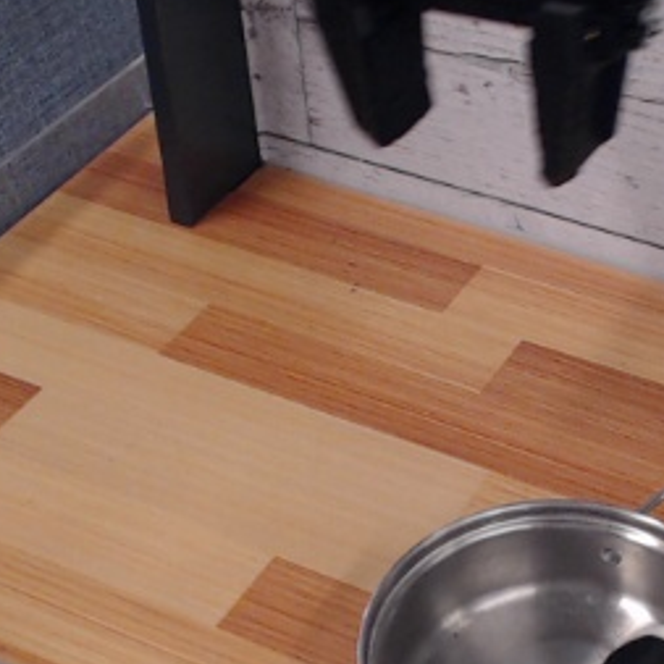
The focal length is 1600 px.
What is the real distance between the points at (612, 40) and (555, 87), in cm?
1.8
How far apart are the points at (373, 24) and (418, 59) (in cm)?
2.5
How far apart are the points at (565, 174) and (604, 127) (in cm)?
2.0
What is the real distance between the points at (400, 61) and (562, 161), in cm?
5.8
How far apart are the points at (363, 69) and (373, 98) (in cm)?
0.9
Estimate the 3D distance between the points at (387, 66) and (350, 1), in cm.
2.5
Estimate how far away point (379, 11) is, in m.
0.406
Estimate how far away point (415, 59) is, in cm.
42.7
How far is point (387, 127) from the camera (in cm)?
42.4
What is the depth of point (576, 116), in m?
0.385
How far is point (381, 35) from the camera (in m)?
0.413
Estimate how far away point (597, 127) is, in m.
0.408
